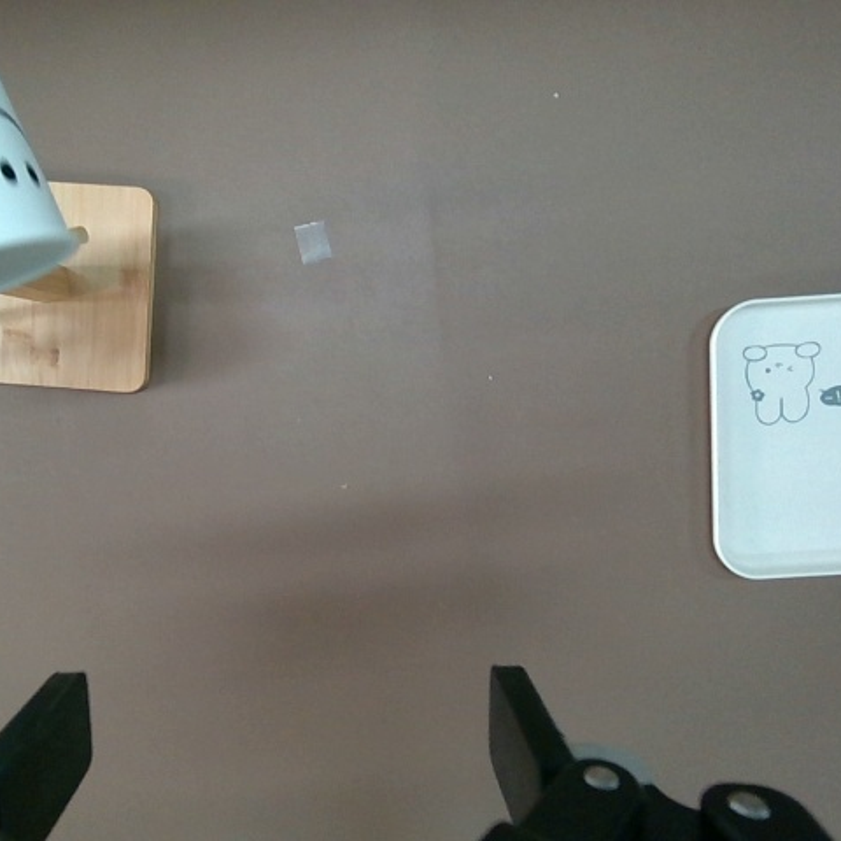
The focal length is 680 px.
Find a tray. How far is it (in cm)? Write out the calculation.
Location: (799, 367)
Edges: (800, 298), (800, 575)
Span in pixels = 575 - 298 = 277 px
Real span ≈ 21.8 cm
Depth = focal length × real span / span in pixels = 680 × 21.8 / 277 = 53.5 cm
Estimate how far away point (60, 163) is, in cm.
53.1
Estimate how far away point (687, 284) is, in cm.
52.3
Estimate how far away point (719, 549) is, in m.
0.54
